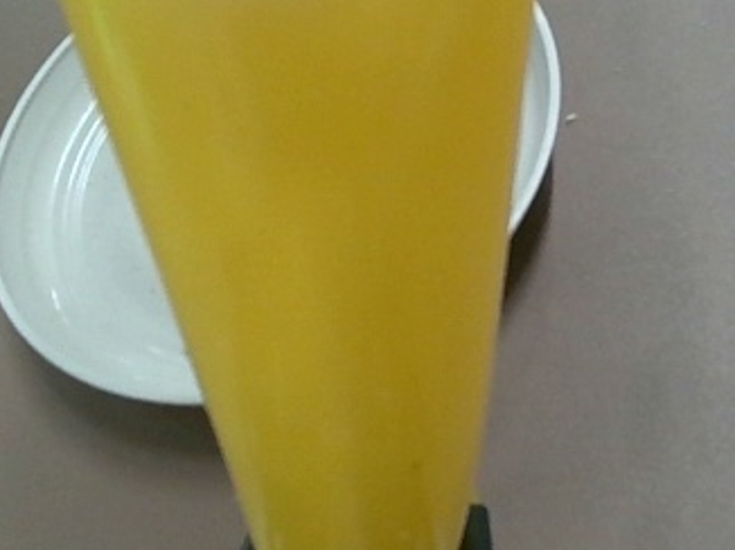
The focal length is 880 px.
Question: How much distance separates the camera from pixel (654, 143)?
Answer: 27.2 centimeters

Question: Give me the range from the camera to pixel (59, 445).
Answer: 28.0 centimeters

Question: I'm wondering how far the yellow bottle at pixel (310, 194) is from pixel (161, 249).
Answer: 1.6 centimeters

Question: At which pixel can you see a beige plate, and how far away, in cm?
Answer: (73, 237), 30.6 centimeters

